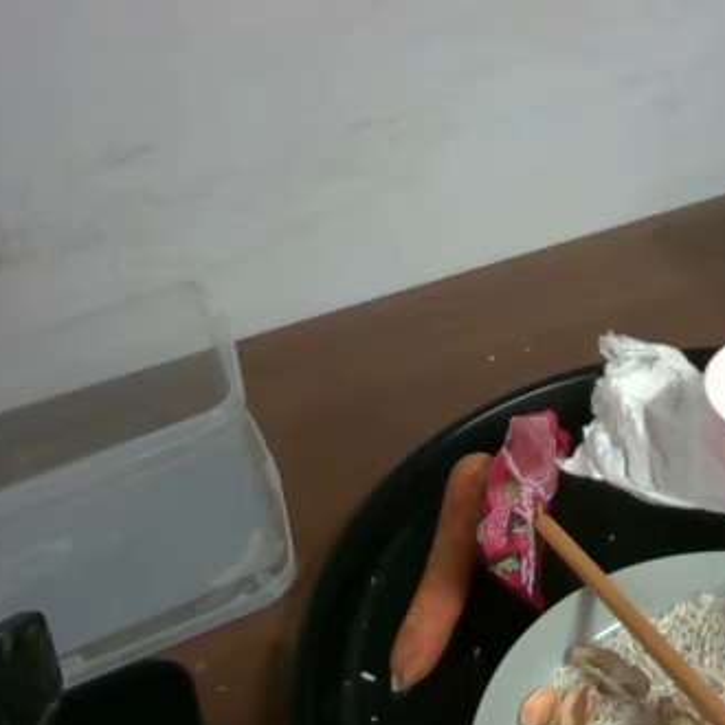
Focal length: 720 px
[request] What's the distance from my viewpoint to the sausage @ (440, 574)?
[reply] 31.0 cm
[request] How far across, left or right, is the sausage @ (440, 574) from the jaws?
[reply] 1.4 cm to the right
